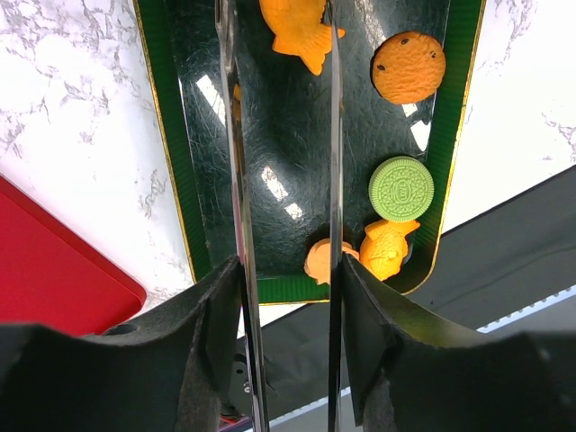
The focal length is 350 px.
**Question:** State the lateral offset of the green cookie near 400,188 with respect to the gripper tips. Report lengths in inches.
**Answer:** 3.0in right

**Question:** Is the tray near 284,99 less than 12in from where the fingers end?
**Answer:** yes

**Question:** Estimate how much forward motion is left before the fingertips draw even with the green cookie near 400,188. Report lengths in inches.
**Answer:** 3.4in

